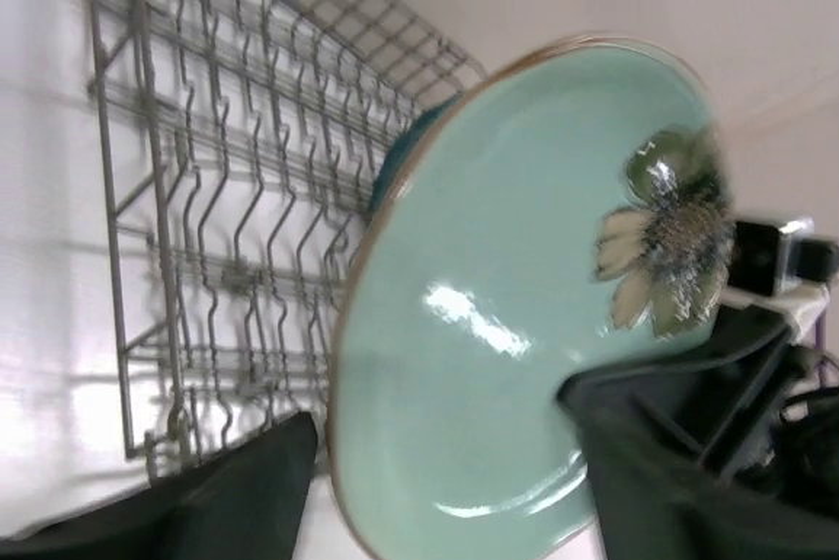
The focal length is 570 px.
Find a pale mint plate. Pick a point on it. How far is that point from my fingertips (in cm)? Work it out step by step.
Where the fingertips would meet: pixel (447, 419), depth ≈ 14.9 cm
Pale mint plate: pixel (502, 280), depth ≈ 19.3 cm
Ahead = object depth − fingertip depth = 19.3 − 14.9 = 4.4 cm
Right of the fingertips ≈ 1.7 cm
Down from the fingertips ≈ -4.2 cm
Distance = √(ahead² + right² + down²) = √(4.4² + 1.7² + (-4.2)²) = 6.3 cm
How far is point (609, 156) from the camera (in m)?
0.194
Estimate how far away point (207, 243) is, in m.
0.413
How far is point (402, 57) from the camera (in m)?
0.640
